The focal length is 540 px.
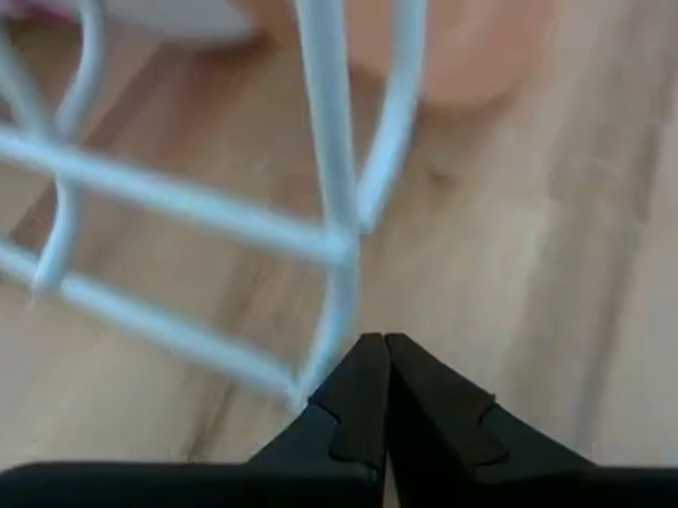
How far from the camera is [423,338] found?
0.353ft

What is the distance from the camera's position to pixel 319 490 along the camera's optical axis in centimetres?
3.4

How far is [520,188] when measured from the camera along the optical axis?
0.12 metres

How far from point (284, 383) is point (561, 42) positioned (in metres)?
0.11

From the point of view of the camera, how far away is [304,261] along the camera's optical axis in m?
0.12

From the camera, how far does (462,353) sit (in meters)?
0.10

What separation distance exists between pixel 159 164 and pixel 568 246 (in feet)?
0.34

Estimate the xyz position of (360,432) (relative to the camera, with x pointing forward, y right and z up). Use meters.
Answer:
(0.065, 0.003, -0.022)

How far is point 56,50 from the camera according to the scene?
17.4 cm

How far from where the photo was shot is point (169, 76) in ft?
0.52

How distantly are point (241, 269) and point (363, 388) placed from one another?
0.05 m

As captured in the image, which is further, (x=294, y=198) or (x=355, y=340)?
(x=294, y=198)

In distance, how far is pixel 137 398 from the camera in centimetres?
11.0

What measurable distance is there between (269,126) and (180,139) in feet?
0.08

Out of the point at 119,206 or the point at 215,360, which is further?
the point at 119,206

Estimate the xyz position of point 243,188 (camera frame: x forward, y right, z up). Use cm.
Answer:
(13.5, -2.4, 1.6)

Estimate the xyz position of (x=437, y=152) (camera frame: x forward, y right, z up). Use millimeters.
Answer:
(130, 24, 24)

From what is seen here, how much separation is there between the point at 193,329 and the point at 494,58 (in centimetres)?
9.7

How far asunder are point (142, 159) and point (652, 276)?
0.415 ft

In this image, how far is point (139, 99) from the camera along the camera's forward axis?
156mm
